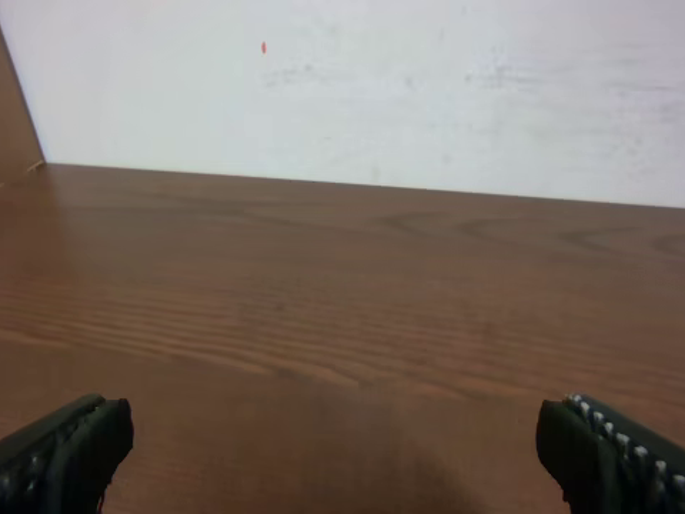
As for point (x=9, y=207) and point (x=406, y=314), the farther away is point (x=9, y=207).
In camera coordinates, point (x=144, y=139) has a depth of 63.5 cm.
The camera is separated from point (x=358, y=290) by 41.8 cm.
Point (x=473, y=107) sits 55.0 cm from the camera.
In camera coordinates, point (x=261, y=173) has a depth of 63.5 cm.
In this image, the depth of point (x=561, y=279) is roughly 43.6 cm.
